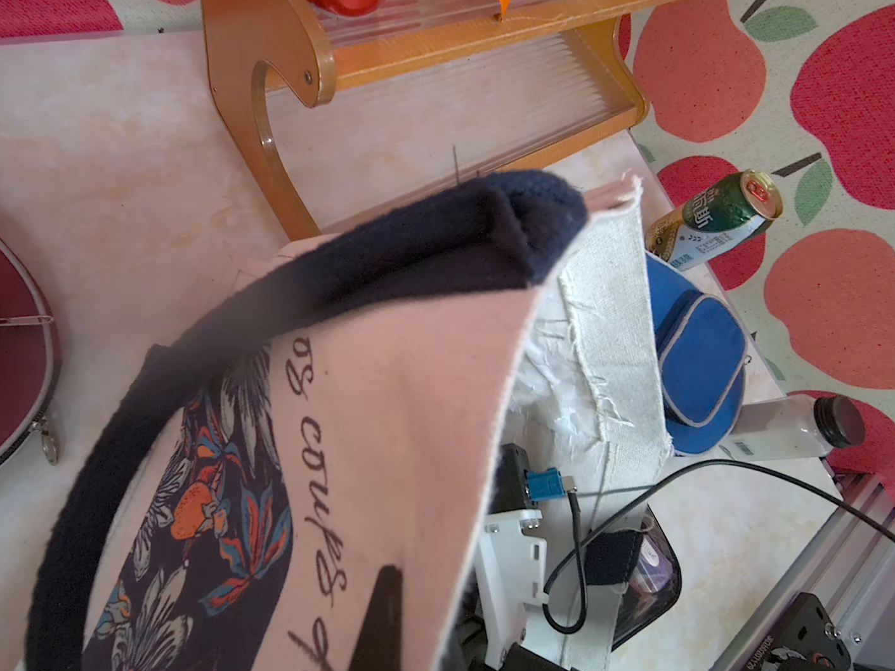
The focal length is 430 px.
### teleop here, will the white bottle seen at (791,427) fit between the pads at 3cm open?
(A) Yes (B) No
B

